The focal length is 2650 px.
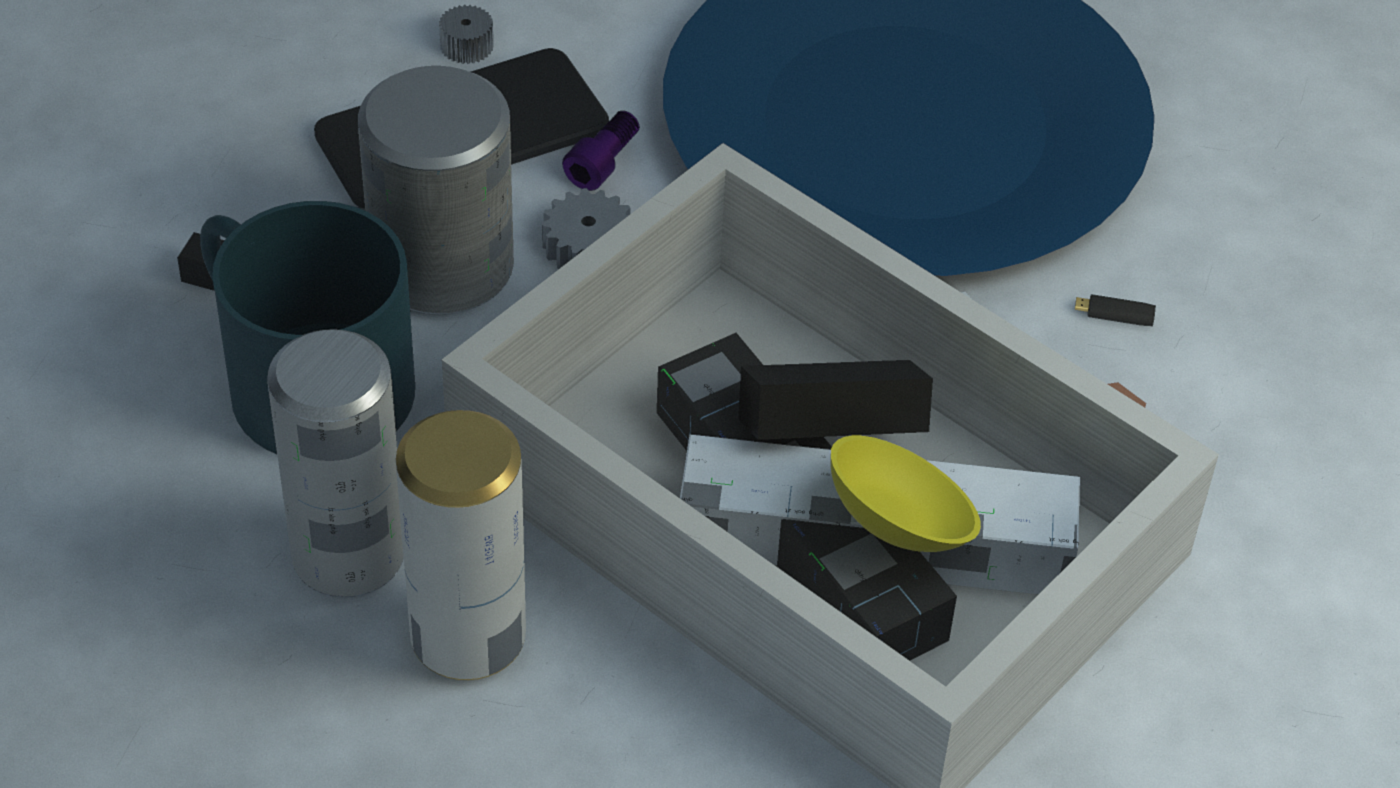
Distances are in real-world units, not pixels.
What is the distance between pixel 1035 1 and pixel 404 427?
46.0 centimetres

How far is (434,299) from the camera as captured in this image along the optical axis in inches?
52.79

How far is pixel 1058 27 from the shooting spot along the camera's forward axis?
1496mm

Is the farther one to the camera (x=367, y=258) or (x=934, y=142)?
(x=934, y=142)

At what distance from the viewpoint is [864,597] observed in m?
1.196

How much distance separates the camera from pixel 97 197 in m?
1.402

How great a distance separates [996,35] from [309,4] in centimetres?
39.0

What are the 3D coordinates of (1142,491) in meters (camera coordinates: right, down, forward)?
(0.199, 0.044, 1.196)

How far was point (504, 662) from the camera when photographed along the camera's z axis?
120.3 centimetres

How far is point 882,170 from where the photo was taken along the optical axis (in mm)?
1430

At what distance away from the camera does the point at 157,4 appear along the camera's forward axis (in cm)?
150.5

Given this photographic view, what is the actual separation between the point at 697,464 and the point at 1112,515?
0.202m

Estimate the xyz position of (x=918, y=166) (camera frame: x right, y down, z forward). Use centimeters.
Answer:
(11.8, -12.3, 143.2)

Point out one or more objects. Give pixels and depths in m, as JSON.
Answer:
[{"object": "mug", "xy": [305, 293], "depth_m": 1.324}, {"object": "can", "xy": [463, 543], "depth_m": 1.126}]

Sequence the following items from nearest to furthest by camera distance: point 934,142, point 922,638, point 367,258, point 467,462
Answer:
point 467,462
point 922,638
point 367,258
point 934,142

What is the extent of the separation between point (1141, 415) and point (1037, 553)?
80 millimetres

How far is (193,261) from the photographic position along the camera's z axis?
1.348 m

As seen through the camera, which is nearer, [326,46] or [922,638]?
[922,638]
